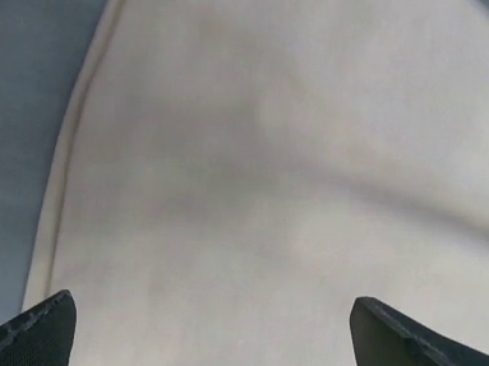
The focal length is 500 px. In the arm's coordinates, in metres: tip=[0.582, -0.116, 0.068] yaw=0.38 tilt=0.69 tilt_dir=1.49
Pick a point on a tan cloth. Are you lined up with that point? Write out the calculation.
Tan cloth: at (313, 130)
Spot straight below the gripper: (179, 263)
Error right in the picture ≈ 0.051 m
Error up in the picture ≈ 0.047 m
Picture right, in the arm's axes = (cos(yaw), sin(yaw)) = (cos(0.38), sin(0.38)) = (0.929, 0.371)
Picture up, in the arm's axes = (-sin(yaw), cos(yaw)) = (-0.371, 0.929)
Move = error right × picture right + error up × picture up = 0.051 × (0.929, 0.371) + 0.047 × (-0.371, 0.929) = (0.030, 0.063) m
New position = tip + move = (0.582, -0.116) + (0.030, 0.063) = (0.612, -0.053) m
Length of the move = √(0.030² + 0.063²) = 0.070 m
Lined up (within 0.02 m)? 0.070 ≥ 0.02, so no
